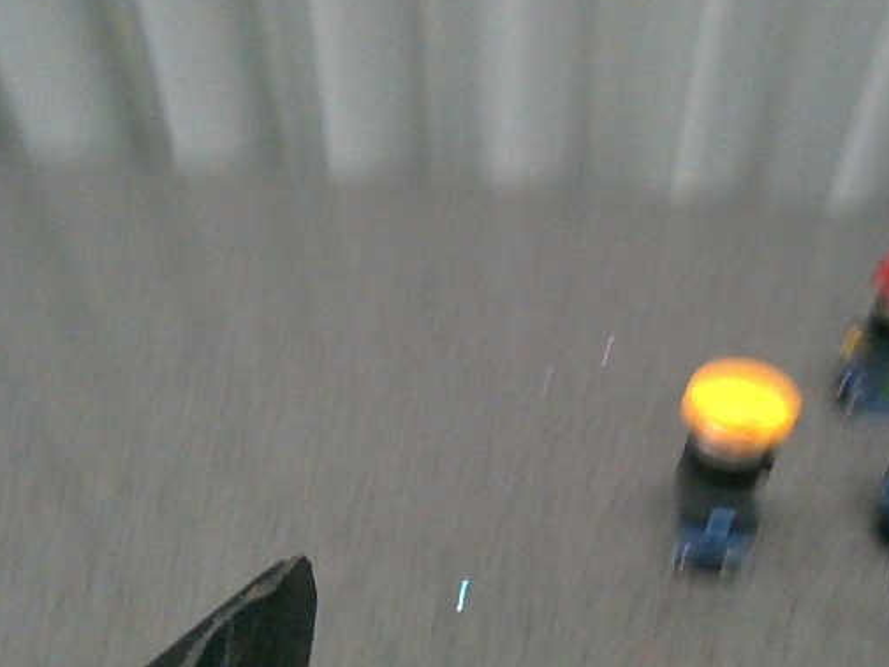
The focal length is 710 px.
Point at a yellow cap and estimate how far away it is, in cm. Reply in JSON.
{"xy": [738, 402], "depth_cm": 23.7}
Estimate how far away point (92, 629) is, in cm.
24.8
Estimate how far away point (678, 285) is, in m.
0.477
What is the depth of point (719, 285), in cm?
47.8
